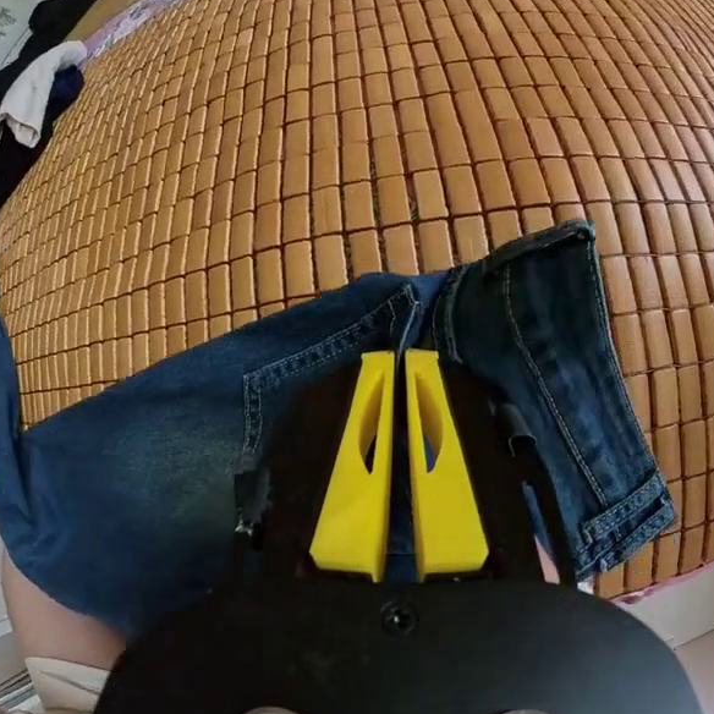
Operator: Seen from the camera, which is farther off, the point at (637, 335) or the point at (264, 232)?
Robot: point at (264, 232)
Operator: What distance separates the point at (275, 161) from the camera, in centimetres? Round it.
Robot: 27
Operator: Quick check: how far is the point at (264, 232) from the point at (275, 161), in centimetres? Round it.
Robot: 7
